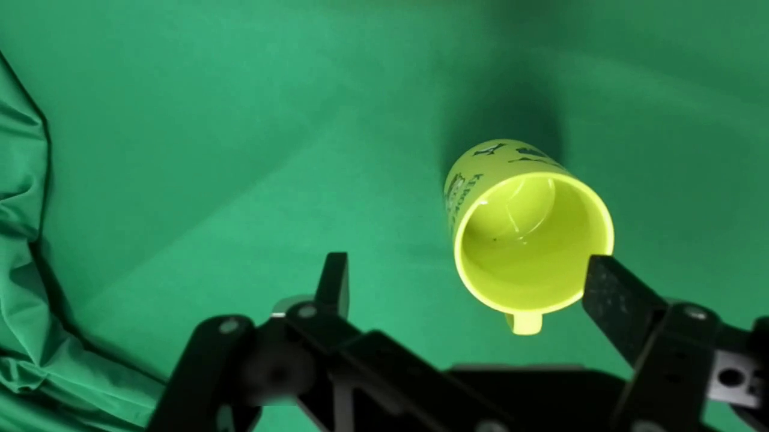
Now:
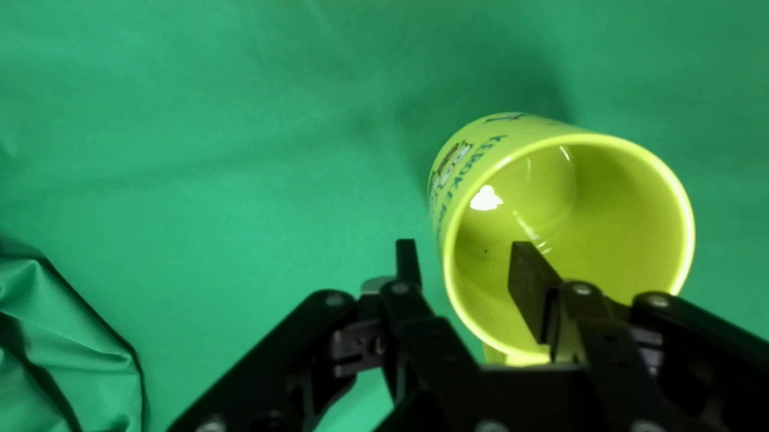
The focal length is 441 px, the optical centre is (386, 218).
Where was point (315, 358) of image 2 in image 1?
on the gripper
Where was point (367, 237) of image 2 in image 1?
[254, 49]
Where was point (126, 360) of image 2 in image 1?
[37, 124]
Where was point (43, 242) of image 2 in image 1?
out of view
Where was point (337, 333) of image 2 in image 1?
on the gripper
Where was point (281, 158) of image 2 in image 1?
out of view
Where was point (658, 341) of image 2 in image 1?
on the gripper
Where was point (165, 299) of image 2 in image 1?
[77, 75]
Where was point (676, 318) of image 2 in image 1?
on the gripper
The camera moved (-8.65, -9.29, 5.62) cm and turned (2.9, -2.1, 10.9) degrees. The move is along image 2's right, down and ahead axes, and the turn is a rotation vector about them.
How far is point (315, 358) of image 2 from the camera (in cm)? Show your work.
Match in image 1: it moves with the camera, so can't triangulate
Depth ~ 9.9 cm
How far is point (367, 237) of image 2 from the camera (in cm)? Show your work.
Match in image 1: (254, 49)
Lens distortion: small
With the camera's turn undone = (254, 49) rotated by (-2.9, 2.1, -10.9) degrees = (247, 101)
Shift in y = 101 - 237 = -136 px
Pixels from centre = 101 - 218 = -117 px
Depth = (focal length * move down - pixels from centre * move ahead) / shift = (441 * (-9.29) - (-117) * 5.62) / (-136) = (-4096.89 - (-657.54)) / (-136) = -3439.35 / (-136) = 25.3 cm
